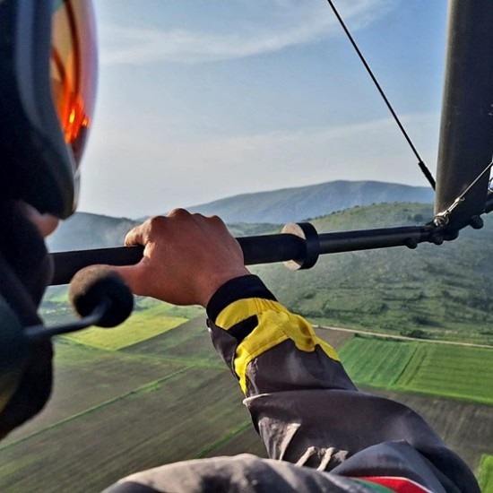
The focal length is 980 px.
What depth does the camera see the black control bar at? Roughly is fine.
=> 1088 mm.
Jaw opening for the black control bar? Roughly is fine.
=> 28 mm.
